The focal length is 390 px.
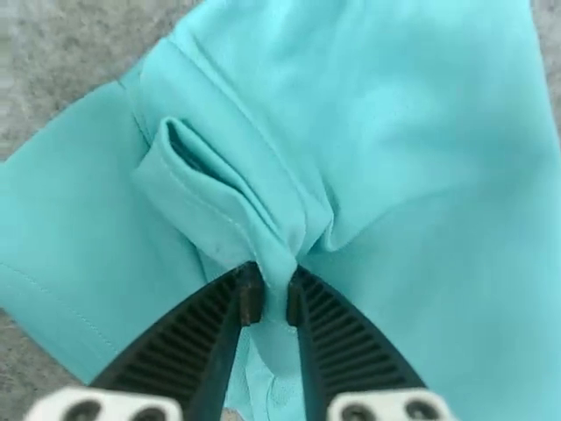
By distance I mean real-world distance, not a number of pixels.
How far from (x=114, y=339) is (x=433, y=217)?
140 millimetres

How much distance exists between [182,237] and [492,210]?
0.12 meters

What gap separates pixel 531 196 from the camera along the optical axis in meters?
0.15

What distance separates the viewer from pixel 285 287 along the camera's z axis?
0.13 meters

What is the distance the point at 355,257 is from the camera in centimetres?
15.0

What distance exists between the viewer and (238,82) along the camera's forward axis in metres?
0.13

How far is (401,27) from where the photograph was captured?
4.95 inches

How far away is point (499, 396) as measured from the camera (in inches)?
6.78

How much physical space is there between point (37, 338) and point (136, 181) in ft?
0.29

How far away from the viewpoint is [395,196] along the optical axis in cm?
14.4

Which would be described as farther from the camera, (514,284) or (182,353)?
(514,284)

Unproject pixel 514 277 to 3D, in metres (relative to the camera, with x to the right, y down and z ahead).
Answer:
(0.089, 0.026, 0.157)

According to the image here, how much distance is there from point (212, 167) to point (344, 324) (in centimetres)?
6.4

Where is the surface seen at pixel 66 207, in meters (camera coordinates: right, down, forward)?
(-0.081, -0.001, 0.144)

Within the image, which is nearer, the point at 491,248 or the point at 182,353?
the point at 182,353

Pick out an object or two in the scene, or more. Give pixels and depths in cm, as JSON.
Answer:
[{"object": "teal shirt", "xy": [395, 132], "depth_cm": 13.8}]

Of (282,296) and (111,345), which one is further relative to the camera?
(111,345)

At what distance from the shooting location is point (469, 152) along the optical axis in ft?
0.46
